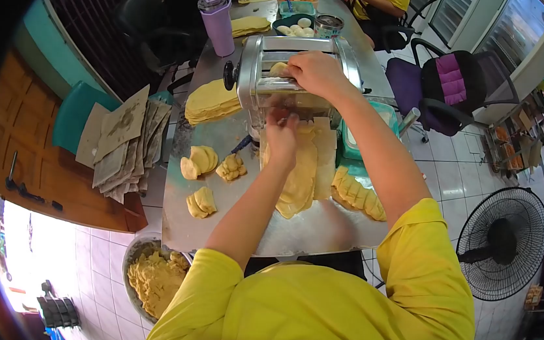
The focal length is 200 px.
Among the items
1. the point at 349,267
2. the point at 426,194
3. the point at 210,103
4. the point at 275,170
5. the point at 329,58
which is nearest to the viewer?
the point at 426,194

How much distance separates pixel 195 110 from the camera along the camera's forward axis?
1.712 feet

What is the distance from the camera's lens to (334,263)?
0.46 metres

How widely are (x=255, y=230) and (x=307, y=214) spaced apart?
15.5cm

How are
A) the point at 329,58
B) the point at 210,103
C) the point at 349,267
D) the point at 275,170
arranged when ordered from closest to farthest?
the point at 329,58 < the point at 275,170 < the point at 349,267 < the point at 210,103

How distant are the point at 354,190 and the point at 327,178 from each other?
68mm

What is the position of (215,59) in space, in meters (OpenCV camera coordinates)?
(-0.223, -0.413, 0.655)

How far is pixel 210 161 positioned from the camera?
482 millimetres

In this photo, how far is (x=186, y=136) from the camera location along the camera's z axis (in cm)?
53.4

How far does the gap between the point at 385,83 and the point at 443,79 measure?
1.843 ft

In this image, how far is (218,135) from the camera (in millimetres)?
529

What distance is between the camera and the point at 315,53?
0.894 feet

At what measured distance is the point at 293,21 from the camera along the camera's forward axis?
615 mm

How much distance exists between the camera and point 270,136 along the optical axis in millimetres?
371

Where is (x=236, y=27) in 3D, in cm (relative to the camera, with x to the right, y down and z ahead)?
(-16.0, -57.7, 65.6)

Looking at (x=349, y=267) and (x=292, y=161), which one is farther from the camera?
(x=349, y=267)

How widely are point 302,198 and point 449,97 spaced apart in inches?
35.37

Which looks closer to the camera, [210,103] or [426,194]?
[426,194]

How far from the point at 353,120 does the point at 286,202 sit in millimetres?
254

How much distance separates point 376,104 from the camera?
1.447ft

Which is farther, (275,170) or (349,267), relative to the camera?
(349,267)

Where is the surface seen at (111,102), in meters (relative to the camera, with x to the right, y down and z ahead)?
(-1.132, -0.460, 0.999)

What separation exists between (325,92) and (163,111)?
0.79m
